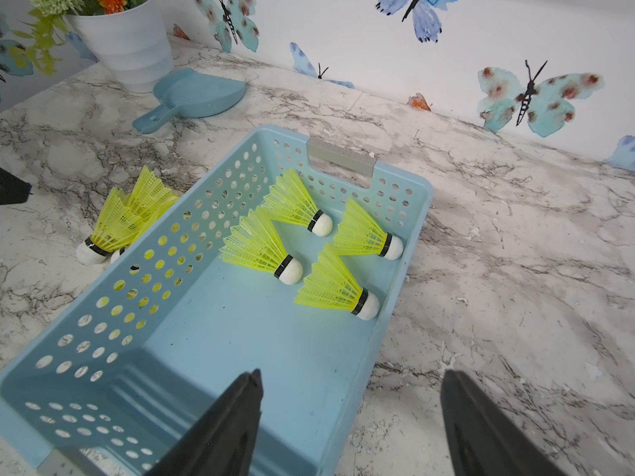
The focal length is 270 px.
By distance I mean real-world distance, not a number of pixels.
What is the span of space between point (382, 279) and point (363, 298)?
0.157 ft

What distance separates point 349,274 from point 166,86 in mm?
479

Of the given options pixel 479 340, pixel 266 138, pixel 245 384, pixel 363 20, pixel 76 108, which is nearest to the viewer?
pixel 245 384

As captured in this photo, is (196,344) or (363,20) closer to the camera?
(196,344)

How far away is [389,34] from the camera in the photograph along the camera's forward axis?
415 mm

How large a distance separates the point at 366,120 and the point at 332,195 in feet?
0.630

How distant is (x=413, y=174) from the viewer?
262 millimetres

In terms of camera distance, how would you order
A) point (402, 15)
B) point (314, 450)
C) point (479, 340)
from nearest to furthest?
point (314, 450) < point (479, 340) < point (402, 15)

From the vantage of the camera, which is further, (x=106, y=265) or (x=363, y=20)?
(x=363, y=20)

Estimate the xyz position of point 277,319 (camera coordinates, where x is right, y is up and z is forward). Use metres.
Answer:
(-0.038, -0.076, 0.278)

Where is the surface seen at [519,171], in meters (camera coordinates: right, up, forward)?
(0.298, 0.090, 0.369)

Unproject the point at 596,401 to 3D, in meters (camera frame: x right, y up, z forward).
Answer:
(0.249, -0.137, 0.218)

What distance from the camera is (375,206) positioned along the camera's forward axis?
30.4 cm

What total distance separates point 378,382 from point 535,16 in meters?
0.448

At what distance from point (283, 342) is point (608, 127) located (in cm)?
51.2

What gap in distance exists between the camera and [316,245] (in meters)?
0.321

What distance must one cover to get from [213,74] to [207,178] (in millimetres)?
376

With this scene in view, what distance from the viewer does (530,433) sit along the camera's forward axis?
0.696 ft

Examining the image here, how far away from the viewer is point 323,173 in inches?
12.48

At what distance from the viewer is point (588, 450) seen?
0.663 feet

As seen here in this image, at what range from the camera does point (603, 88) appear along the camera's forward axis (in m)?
0.320

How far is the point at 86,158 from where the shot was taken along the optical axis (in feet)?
1.407

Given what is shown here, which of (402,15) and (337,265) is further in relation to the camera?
(402,15)
